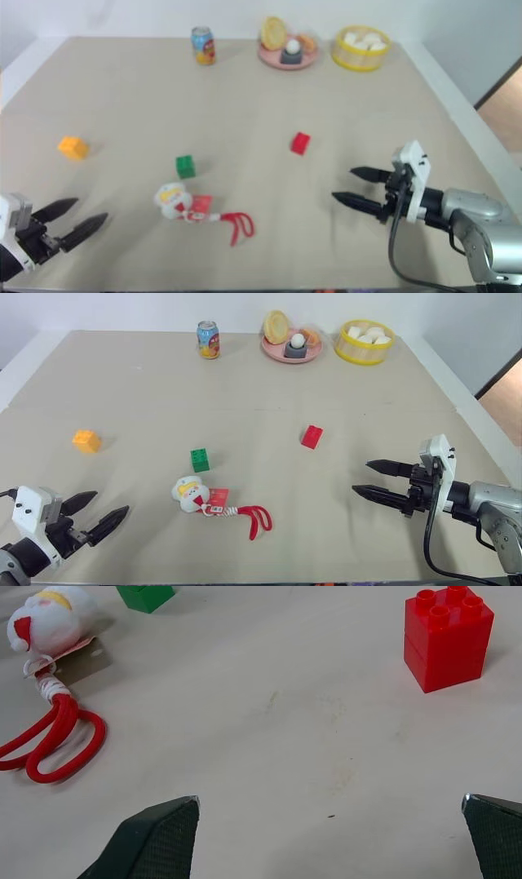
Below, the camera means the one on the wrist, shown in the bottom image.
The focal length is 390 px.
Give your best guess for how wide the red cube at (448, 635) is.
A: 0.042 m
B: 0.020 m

A: 0.042 m

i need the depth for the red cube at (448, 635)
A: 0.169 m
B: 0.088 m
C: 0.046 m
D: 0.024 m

A: 0.169 m

